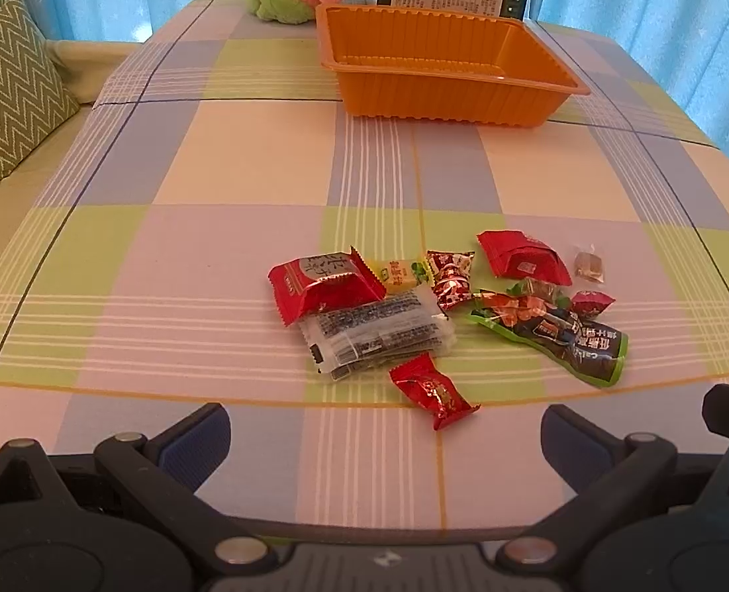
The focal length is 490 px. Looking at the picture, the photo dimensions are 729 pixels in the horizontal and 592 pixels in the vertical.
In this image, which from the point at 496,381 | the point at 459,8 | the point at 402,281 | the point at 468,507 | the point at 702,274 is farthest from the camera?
the point at 459,8

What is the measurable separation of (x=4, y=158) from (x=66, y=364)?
91.8 centimetres

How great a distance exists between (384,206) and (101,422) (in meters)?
0.263

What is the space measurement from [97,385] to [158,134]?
273 mm

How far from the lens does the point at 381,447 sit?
0.263 m

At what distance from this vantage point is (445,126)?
0.475 metres

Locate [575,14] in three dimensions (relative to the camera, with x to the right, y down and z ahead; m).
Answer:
(0.422, -0.570, 0.816)

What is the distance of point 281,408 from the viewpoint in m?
0.273

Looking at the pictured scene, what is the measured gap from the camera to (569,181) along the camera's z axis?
436 millimetres

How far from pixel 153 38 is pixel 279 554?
0.721 meters

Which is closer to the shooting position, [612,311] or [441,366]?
[441,366]

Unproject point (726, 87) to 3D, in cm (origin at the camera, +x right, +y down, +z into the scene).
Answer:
(78.7, -45.5, 79.2)

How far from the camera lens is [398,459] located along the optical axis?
0.259 metres

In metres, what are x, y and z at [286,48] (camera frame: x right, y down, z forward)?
(-0.103, -0.317, 0.573)

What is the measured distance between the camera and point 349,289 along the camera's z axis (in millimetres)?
305

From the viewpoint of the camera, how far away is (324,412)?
0.274 m

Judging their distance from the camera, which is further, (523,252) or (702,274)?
(702,274)

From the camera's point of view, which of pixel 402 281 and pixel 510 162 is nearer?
pixel 402 281

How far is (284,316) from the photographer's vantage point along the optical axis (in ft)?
0.969

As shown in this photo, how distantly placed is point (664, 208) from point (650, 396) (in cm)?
23.7

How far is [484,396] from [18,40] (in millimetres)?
1220

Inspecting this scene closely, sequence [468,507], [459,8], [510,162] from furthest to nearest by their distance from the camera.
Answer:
[459,8] → [510,162] → [468,507]

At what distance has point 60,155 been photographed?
930 millimetres
